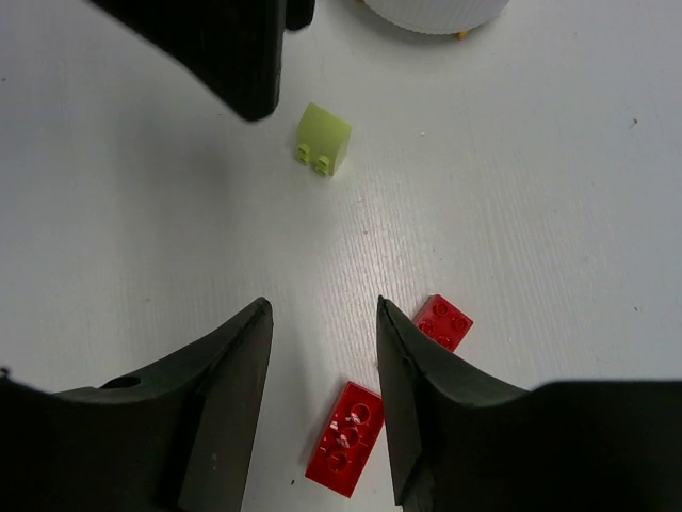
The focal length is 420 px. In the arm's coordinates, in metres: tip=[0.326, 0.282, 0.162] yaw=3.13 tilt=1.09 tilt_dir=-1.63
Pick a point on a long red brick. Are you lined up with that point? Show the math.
Long red brick: pixel (345, 437)
Where the gripper would land if it went straight down: (311, 327)
Error right in the image ≈ 0.022 m
Error up in the image ≈ -0.069 m
Image right, in the arm's axes = (cos(yaw), sin(yaw)) = (cos(3.13), sin(3.13)) = (-1.000, 0.012)
Image up, in the arm's axes = (-sin(yaw), cos(yaw)) = (-0.012, -1.000)
Move = error right × image right + error up × image up = 0.022 × (-1.000, 0.012) + (-0.069) × (-0.012, -1.000) = (-0.021, 0.069) m
New position = tip + move = (0.326, 0.282) + (-0.021, 0.069) = (0.305, 0.351) m
Length of the move = √((-0.021)² + 0.069²) = 0.072 m
Lined up (within 0.02 m)? 0.072 ≥ 0.02, so no
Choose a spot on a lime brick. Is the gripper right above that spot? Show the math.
Lime brick: pixel (323, 139)
Where the gripper would land if it went straight down: (311, 327)
Error right in the image ≈ 0.003 m
Error up in the image ≈ 0.120 m
Image right, in the arm's axes = (cos(yaw), sin(yaw)) = (cos(3.13), sin(3.13)) = (-1.000, 0.012)
Image up, in the arm's axes = (-sin(yaw), cos(yaw)) = (-0.012, -1.000)
Move = error right × image right + error up × image up = 0.003 × (-1.000, 0.012) + 0.120 × (-0.012, -1.000) = (-0.004, -0.120) m
New position = tip + move = (0.326, 0.282) + (-0.004, -0.120) = (0.322, 0.162) m
Length of the move = √((-0.004)² + (-0.120)²) = 0.120 m
Lined up (within 0.02 m)? 0.120 ≥ 0.02, so no
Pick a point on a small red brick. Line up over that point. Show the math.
Small red brick: pixel (443, 323)
Where the gripper would land if it went straight down: (311, 327)
Error right in the image ≈ 0.087 m
Error up in the image ≈ 0.003 m
Image right, in the arm's axes = (cos(yaw), sin(yaw)) = (cos(3.13), sin(3.13)) = (-1.000, 0.012)
Image up, in the arm's axes = (-sin(yaw), cos(yaw)) = (-0.012, -1.000)
Move = error right × image right + error up × image up = 0.087 × (-1.000, 0.012) + 0.003 × (-0.012, -1.000) = (-0.087, -0.002) m
New position = tip + move = (0.326, 0.282) + (-0.087, -0.002) = (0.239, 0.280) m
Length of the move = √((-0.087)² + (-0.002)²) = 0.087 m
Lined up before the move (within 0.02 m)? 0.087 ≥ 0.02, so no
